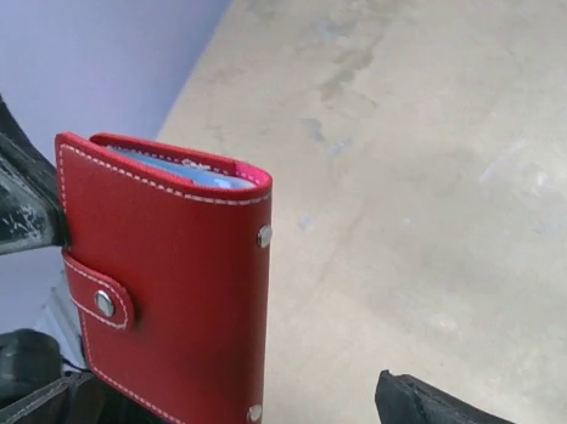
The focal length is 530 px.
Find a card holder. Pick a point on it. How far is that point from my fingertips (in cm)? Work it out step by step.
Where the fingertips would meet: pixel (236, 363), depth ≈ 14.8 cm
Card holder: pixel (167, 207), depth ≈ 15.3 cm
Ahead = object depth − fingertip depth = 15.3 − 14.8 = 0.5 cm
Right of the fingertips ≈ -2.0 cm
Down from the fingertips ≈ -4.4 cm
Total distance = √(ahead² + right² + down²) = √(0.5² + (-2.0)² + (-4.4)²) = 4.9 cm
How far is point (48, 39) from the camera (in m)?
0.616
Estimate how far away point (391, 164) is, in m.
0.397
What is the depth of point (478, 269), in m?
0.319
